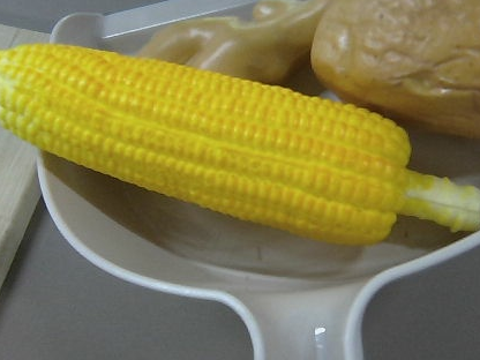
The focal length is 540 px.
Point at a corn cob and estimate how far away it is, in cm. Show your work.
Location: (310, 166)
Opposite edges: (196, 203), (227, 76)
Span in pixels = √((227 − 196)² + (203 − 76)²) = 131 px
Physical span ≈ 4.4 cm
Depth = focal length × physical span ÷ span in pixels = 540 × 4.4 ÷ 131 = 18.1 cm
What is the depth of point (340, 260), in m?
0.20
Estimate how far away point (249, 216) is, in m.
0.18
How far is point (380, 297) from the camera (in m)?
0.31
